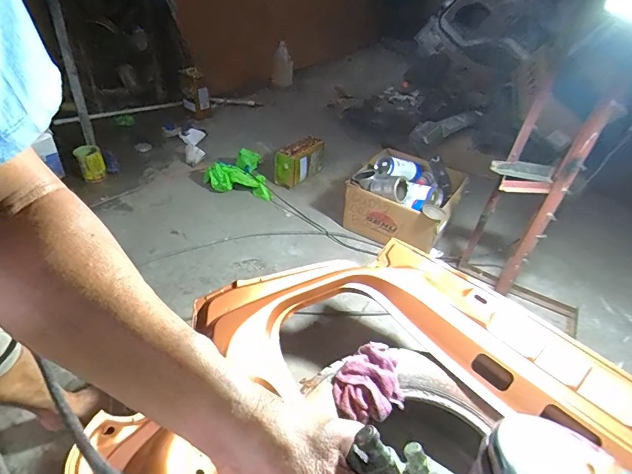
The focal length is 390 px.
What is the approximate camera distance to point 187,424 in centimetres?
25.9

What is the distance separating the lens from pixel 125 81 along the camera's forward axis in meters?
2.319

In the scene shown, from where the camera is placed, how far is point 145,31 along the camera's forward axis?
2.264 m

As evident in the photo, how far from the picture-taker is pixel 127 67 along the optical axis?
91.04 inches

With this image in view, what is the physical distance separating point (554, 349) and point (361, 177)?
89.8cm

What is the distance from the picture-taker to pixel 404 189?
1.485m

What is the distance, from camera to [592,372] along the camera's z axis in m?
0.819

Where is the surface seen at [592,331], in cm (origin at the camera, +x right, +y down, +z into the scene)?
(95.2, 32.5, 134.8)

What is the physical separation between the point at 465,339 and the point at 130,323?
2.721ft

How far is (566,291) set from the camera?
1483mm

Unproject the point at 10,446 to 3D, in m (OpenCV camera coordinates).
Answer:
(-0.692, 0.476, 0.888)

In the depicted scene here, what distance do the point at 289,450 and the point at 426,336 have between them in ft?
2.548

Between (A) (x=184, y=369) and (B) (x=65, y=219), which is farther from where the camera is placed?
(B) (x=65, y=219)

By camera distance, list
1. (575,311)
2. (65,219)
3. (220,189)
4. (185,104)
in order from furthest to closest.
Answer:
(185,104) > (220,189) > (575,311) > (65,219)

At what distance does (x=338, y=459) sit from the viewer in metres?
0.242

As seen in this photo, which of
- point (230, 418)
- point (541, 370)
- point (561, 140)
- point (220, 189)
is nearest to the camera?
point (230, 418)

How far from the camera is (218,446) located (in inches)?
9.84

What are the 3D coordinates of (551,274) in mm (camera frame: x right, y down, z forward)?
(919, 148, 1530)

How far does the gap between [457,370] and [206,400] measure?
0.779 m

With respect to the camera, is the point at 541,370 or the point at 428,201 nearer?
the point at 541,370

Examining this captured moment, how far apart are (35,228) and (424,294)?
34.41 inches

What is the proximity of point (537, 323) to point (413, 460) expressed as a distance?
0.805 metres

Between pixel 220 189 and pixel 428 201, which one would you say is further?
pixel 220 189
